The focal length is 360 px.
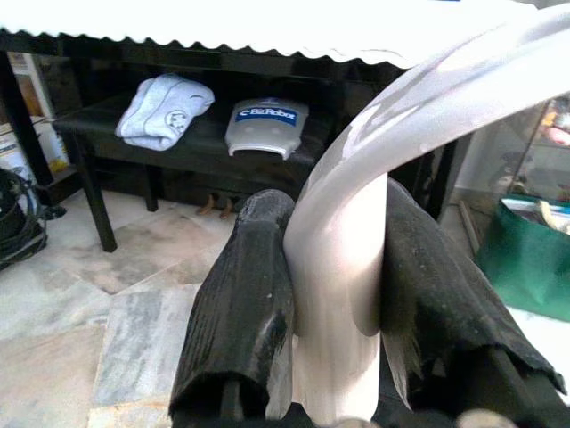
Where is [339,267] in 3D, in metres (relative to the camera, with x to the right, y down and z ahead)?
(0.009, 0.011, 0.064)

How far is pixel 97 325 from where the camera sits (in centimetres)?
90.7

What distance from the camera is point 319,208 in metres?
0.060

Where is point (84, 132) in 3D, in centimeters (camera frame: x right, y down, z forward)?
(-50.9, -18.4, 88.2)

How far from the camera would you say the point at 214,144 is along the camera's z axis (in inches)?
31.87

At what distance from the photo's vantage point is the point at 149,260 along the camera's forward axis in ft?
3.647

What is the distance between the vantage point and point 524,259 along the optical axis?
37.29 inches

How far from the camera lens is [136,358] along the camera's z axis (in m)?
0.842

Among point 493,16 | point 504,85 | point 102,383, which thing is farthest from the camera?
point 102,383

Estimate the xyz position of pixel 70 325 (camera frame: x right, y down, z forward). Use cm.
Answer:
(-55.8, 30.7, 90.3)

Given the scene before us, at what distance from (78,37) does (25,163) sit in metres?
0.645

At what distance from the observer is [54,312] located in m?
0.935

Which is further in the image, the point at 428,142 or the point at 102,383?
the point at 102,383

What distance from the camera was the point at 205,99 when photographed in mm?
897

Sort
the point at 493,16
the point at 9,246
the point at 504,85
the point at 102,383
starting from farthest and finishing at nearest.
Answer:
1. the point at 9,246
2. the point at 102,383
3. the point at 493,16
4. the point at 504,85

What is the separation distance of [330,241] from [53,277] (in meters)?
1.213

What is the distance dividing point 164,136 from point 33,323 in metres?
0.604

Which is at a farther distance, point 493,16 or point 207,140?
point 207,140

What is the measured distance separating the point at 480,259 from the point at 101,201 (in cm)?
115.9

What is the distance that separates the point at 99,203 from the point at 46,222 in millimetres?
360

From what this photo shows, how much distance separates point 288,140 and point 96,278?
2.350 feet

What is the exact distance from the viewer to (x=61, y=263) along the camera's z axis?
108.3 centimetres

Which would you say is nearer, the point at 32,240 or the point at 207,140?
the point at 207,140
